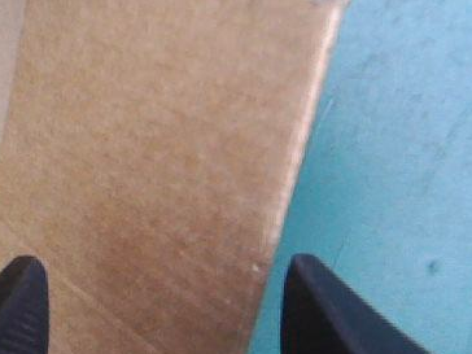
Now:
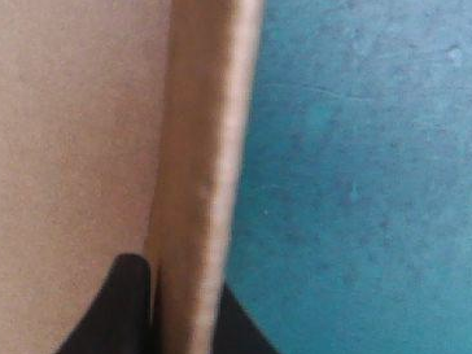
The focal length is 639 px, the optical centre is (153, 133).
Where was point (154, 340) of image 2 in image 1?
on the gripper
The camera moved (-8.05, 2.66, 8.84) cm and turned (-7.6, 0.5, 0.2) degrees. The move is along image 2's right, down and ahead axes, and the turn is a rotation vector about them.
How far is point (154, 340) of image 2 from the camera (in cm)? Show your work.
Match in image 1: it moves with the camera, so can't triangulate
Estimated depth: about 10.9 cm
